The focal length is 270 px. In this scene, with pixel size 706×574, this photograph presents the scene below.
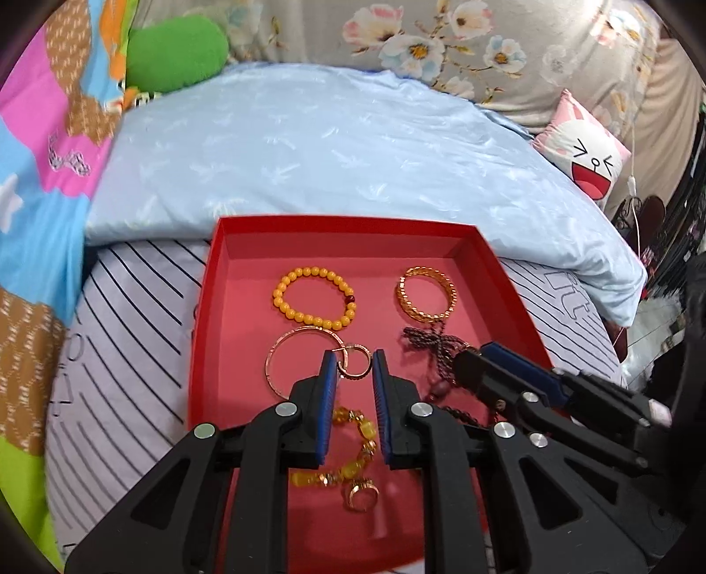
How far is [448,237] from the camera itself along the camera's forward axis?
0.255 metres

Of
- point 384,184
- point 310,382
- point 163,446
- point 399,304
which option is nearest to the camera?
point 310,382

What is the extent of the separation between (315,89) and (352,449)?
68.5 centimetres

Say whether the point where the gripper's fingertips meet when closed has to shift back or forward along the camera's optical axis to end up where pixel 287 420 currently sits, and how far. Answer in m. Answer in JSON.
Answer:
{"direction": "back", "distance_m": 0.057}

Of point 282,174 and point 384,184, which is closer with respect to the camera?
point 282,174

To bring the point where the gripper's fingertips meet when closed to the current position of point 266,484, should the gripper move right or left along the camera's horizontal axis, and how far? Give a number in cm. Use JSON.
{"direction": "left", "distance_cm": 2.0}

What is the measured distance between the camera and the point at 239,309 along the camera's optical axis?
0.651ft

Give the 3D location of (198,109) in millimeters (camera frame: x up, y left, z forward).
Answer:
(330, 287, 363)

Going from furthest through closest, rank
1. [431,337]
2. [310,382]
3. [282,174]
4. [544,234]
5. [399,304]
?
[544,234], [282,174], [399,304], [431,337], [310,382]

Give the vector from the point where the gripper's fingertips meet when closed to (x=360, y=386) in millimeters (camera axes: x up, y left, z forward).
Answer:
(-35, -5, 51)

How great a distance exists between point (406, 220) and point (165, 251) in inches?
9.06

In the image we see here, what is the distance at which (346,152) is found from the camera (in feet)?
1.044

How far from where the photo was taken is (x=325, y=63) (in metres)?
0.671

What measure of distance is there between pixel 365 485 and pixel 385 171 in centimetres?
31.5

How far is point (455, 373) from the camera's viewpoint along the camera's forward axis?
0.423 feet

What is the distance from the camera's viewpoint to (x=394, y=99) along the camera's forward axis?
0.590 meters

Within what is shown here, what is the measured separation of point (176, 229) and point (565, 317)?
17.45 inches

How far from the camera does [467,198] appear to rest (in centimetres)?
31.2

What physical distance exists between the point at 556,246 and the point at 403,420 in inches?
14.78

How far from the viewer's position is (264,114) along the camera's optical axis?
36.3cm

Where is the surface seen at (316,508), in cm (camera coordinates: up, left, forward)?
(-13.5, 2.2, 12.3)

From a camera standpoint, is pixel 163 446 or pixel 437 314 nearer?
pixel 163 446

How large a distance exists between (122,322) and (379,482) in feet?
0.762

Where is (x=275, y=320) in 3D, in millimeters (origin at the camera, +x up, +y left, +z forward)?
(-26, 59, 199)

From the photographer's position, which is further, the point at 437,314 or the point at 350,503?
the point at 437,314

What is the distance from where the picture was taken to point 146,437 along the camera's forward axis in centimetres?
12.2

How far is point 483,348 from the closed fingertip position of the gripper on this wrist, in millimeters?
76
